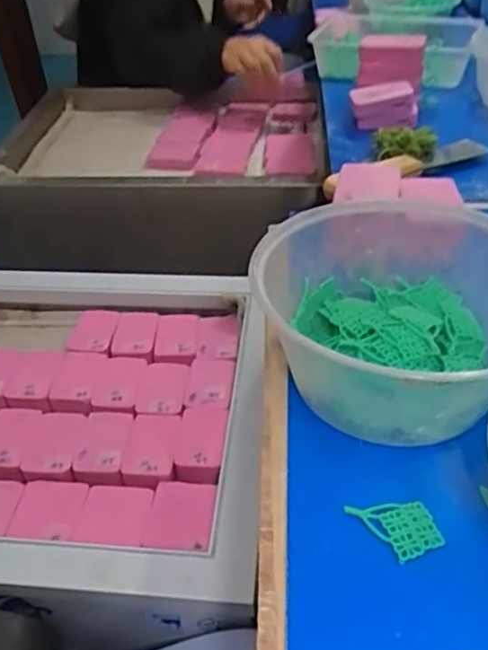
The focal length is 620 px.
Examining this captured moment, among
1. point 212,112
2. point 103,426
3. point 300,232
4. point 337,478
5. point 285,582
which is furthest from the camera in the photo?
point 212,112

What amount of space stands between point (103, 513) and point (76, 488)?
0.038 metres

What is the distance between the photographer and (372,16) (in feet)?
3.025

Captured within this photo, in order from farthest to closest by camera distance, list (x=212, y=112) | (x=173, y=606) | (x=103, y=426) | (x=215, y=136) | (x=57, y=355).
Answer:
(x=212, y=112)
(x=215, y=136)
(x=57, y=355)
(x=103, y=426)
(x=173, y=606)

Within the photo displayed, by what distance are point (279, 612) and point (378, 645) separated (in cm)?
4.4

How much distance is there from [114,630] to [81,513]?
9.9 cm

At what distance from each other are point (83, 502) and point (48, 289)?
0.989 ft

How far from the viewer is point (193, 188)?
0.809 m

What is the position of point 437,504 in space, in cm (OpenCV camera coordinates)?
(9.8, 9.1, 31.4)

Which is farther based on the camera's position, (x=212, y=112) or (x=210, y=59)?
(x=212, y=112)

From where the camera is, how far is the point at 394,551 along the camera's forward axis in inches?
11.40

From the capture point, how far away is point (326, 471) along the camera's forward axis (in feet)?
1.083

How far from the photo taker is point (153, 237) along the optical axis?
87.2 centimetres

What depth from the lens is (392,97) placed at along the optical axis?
69.4 cm

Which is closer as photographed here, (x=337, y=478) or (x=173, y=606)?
(x=337, y=478)

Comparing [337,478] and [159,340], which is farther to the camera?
[159,340]

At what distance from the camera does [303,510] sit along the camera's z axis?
0.312 meters

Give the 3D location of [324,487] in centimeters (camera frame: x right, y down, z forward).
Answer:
(4.2, 8.4, 32.2)

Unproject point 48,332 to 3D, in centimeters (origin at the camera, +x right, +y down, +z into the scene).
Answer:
(-23.9, 0.9, 75.5)

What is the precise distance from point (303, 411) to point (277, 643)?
0.136 metres

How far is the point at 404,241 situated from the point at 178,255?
0.521 metres

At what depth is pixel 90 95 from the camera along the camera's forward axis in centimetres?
111.6

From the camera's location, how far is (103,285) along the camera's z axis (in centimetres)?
74.2
